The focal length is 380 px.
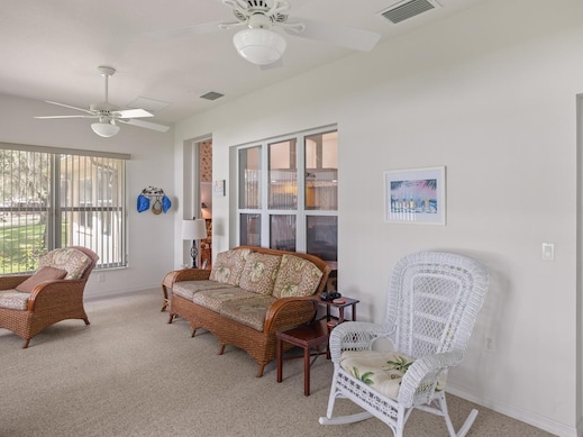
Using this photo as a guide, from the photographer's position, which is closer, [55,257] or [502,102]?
[502,102]

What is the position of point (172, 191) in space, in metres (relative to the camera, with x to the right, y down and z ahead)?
(-2.02, -0.47, 6.64)

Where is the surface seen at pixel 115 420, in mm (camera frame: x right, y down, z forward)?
(-1135, 1308, 2566)

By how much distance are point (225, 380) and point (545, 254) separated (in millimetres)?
2516

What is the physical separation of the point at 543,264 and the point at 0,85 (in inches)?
232

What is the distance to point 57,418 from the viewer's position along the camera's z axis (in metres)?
2.62

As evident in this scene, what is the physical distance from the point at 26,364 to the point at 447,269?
12.0ft

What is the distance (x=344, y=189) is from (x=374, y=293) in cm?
102

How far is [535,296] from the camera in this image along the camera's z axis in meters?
2.37

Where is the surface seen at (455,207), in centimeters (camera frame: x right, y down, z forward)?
(123, -8, 276)

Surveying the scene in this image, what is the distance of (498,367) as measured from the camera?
8.34 ft

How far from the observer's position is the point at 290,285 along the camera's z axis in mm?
3734

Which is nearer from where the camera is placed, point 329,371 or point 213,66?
point 329,371

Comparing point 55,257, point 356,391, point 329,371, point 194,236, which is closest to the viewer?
point 356,391

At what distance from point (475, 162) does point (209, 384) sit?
2.62 metres

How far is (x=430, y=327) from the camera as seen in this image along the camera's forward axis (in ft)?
8.68

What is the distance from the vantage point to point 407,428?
2.36 meters

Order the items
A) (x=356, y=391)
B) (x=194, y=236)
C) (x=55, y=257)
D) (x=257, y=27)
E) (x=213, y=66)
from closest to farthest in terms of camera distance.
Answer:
(x=257, y=27) → (x=356, y=391) → (x=213, y=66) → (x=55, y=257) → (x=194, y=236)

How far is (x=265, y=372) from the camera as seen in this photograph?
325 cm

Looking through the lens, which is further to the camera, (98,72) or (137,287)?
(137,287)

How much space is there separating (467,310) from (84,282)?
4.04 m

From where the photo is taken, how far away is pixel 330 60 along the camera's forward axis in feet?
12.1

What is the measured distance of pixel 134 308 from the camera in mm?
5261
